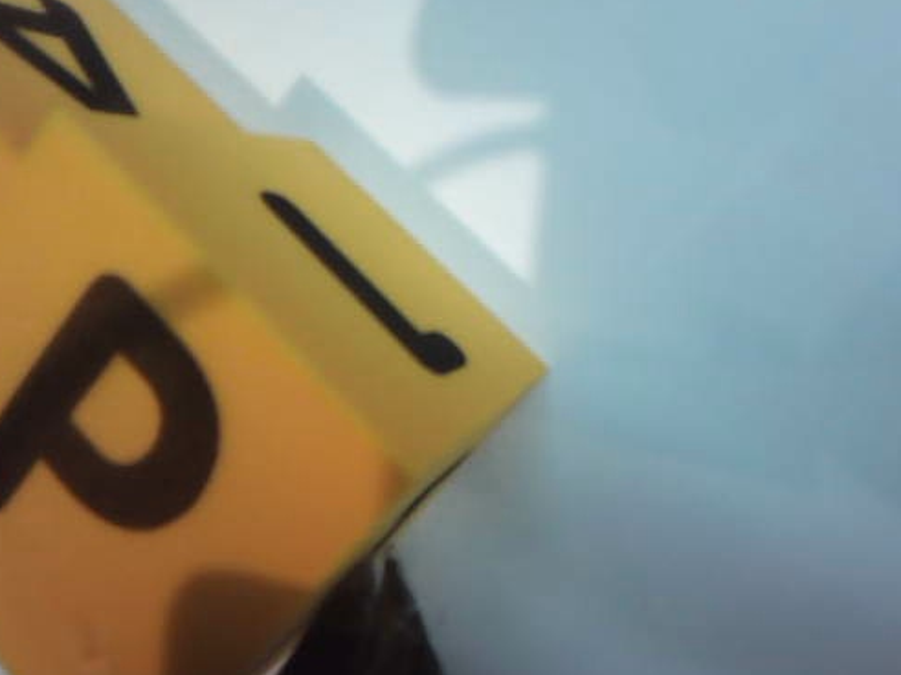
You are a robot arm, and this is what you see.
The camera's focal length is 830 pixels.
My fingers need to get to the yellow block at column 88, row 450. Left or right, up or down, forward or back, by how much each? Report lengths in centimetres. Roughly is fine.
3 centimetres to the left, 2 centimetres up and 0 centimetres back.

